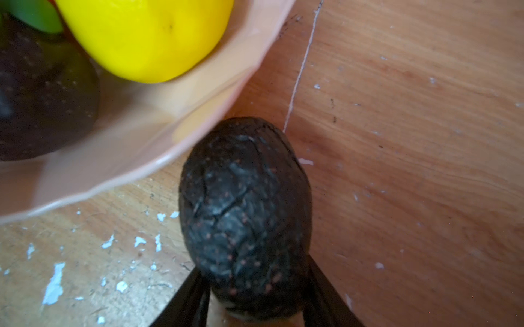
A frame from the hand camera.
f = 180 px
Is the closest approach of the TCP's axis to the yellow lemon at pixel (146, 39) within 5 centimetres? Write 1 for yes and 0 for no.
0
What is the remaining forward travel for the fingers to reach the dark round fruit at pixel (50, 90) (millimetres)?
approximately 15 millimetres
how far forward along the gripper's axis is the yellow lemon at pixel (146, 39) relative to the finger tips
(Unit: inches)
approximately 1.2 inches
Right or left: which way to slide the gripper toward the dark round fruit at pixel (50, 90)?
left
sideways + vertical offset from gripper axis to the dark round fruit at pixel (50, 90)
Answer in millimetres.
left 84 millimetres, up 78 millimetres
